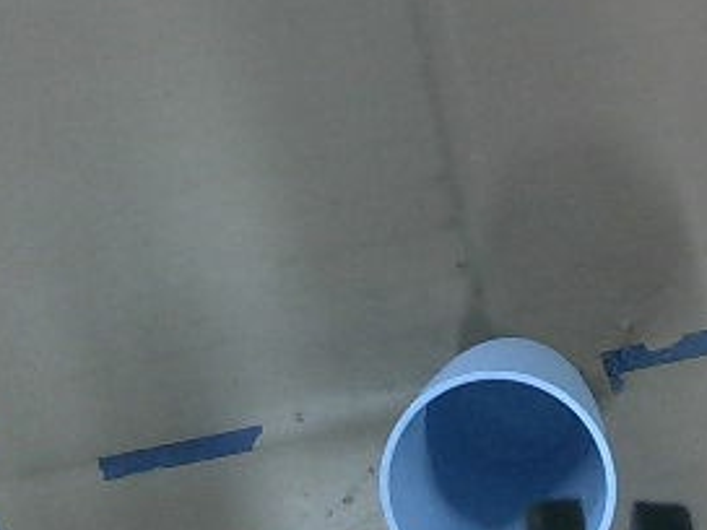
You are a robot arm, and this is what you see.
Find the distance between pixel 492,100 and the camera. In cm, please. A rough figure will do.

49

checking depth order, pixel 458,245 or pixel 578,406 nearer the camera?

pixel 578,406

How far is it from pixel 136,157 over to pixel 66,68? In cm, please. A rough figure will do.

5

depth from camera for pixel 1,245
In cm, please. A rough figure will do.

55

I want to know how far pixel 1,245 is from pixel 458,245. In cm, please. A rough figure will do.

20

